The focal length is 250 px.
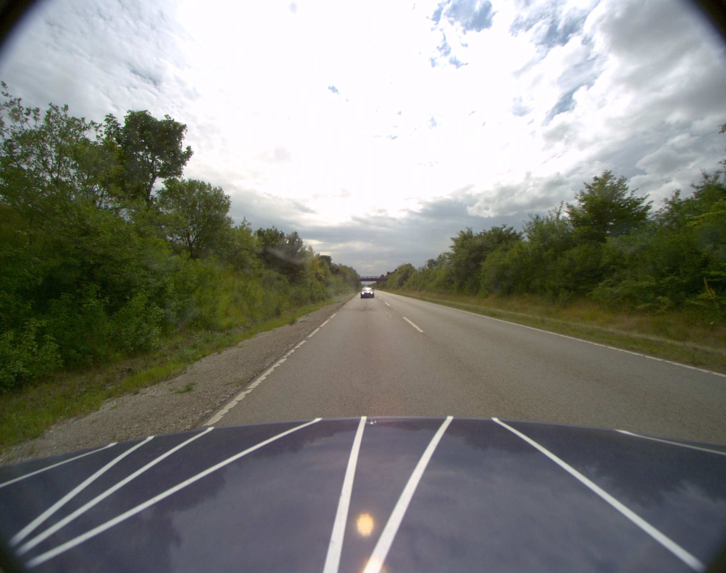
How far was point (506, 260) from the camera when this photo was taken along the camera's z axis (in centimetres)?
1891

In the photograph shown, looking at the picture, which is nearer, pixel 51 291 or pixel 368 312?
pixel 51 291

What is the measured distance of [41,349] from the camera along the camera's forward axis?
4769 millimetres

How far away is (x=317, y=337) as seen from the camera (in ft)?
28.6

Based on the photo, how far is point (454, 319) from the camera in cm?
1161

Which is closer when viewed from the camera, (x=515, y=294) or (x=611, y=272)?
(x=611, y=272)

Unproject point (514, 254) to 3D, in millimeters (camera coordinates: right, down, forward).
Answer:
(10540, -2447, 17851)

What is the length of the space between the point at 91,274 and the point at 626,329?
630 inches

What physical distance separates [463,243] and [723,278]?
22654 mm

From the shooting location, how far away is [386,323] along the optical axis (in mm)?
11063

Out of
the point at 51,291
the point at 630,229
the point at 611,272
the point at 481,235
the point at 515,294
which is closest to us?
the point at 51,291

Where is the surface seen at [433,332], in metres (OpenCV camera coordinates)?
(2.36, 1.48, 8.75)

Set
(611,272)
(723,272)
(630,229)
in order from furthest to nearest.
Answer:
(630,229) > (611,272) > (723,272)

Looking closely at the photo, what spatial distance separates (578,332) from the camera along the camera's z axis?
8319 mm

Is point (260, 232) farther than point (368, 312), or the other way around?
point (260, 232)

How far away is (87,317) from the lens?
5724 millimetres

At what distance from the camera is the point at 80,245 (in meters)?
6.48

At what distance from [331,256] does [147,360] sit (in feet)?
204

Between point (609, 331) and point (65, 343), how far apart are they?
14896 millimetres

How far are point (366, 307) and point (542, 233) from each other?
1217cm

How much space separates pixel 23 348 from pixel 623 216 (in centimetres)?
2060

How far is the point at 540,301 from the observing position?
44.8 feet

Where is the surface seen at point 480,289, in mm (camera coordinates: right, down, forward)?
(10095, 16, 22105)
